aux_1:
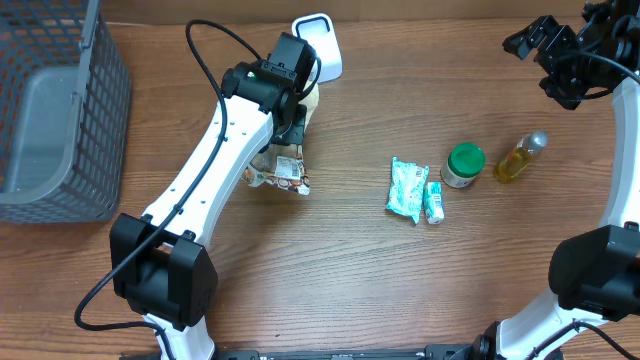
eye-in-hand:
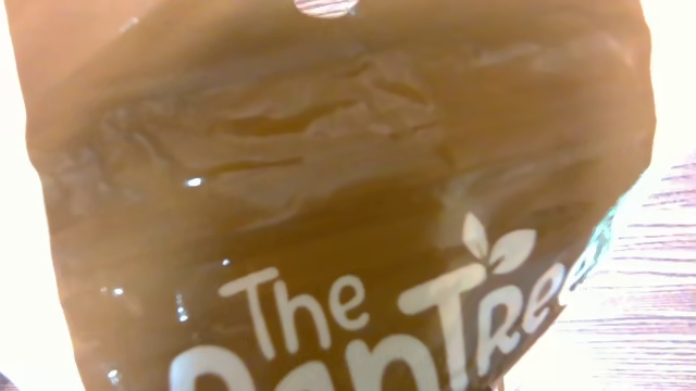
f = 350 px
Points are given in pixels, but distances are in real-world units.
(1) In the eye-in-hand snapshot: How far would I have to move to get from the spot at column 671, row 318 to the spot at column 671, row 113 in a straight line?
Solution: 13 centimeters
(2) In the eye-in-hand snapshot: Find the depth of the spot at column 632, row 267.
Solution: 23 centimeters
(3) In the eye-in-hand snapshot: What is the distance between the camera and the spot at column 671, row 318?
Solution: 23 centimeters
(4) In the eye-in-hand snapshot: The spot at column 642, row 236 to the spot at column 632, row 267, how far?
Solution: 2 centimeters
